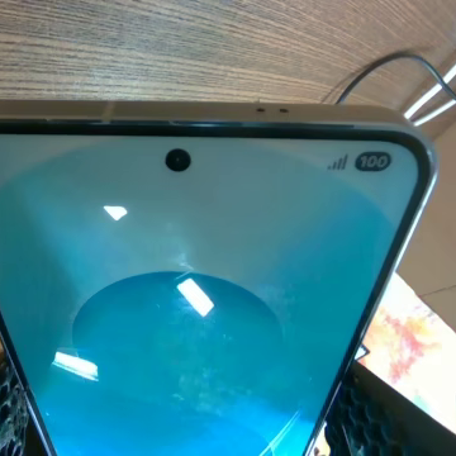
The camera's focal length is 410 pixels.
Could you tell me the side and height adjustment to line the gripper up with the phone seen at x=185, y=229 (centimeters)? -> Right: 0.2 centimeters / up: 4.4 centimeters.
